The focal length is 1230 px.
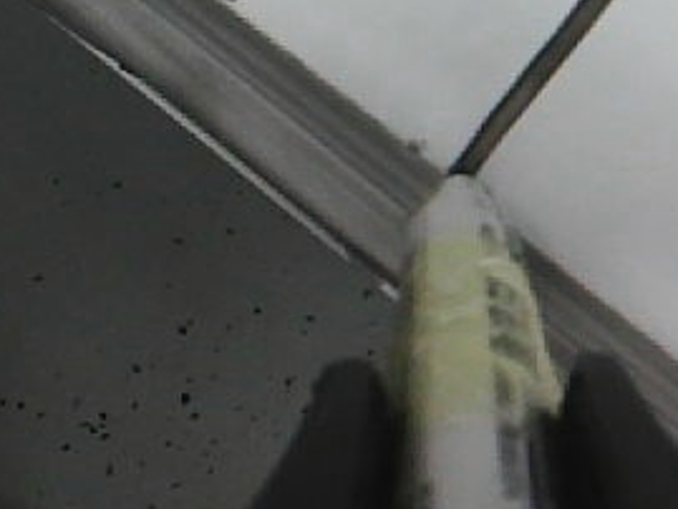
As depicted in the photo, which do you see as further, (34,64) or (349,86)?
(34,64)

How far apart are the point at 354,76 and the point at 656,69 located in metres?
0.051

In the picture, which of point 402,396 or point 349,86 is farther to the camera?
point 349,86

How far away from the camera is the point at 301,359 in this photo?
1.132 meters

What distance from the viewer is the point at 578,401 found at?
10.3cm

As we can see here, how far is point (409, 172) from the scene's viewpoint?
196 millimetres

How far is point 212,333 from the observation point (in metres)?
1.148

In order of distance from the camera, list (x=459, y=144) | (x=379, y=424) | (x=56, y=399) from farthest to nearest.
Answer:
1. (x=56, y=399)
2. (x=459, y=144)
3. (x=379, y=424)

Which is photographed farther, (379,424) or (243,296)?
(243,296)

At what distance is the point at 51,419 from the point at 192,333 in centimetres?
13.8

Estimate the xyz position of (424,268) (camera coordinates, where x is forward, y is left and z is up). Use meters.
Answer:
(0.120, -0.008, -0.001)

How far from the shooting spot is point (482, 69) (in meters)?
0.186

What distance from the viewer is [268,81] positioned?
0.204 meters

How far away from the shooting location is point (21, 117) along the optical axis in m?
1.232

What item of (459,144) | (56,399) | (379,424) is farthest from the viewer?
(56,399)

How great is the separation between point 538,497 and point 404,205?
10.9 cm

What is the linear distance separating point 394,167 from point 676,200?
46mm

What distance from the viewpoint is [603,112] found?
0.177 m

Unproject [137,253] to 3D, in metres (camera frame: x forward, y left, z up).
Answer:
(1.180, 0.185, 0.003)

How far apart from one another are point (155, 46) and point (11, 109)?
1.066 m

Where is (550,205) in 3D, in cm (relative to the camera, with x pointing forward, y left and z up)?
(18.8, -3.2, 0.7)

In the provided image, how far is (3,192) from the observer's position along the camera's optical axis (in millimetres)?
1213
